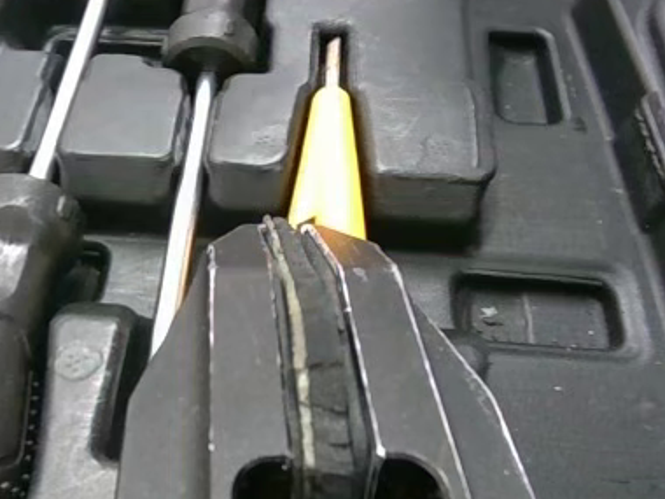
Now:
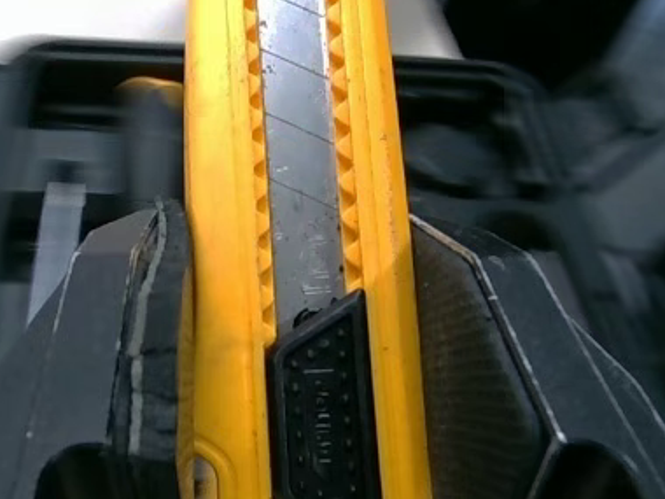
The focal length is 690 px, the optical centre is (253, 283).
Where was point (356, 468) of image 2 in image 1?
moved
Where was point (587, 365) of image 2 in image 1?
on the gripper
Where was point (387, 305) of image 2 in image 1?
moved
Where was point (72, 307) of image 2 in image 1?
on the gripper
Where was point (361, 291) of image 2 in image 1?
moved
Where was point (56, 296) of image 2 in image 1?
on the gripper
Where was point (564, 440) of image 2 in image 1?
on the gripper
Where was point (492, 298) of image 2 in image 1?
on the gripper
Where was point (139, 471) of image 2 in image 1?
on the gripper
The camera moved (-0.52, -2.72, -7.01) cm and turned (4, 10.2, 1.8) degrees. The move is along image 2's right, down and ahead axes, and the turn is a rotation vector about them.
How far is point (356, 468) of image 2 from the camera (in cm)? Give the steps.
Match in image 1: it moved, so can't triangulate
Estimated depth ≈ 8.1 cm
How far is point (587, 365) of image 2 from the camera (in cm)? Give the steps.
Match in image 1: it moves with the camera, so can't triangulate
Estimated depth ≈ 6.2 cm
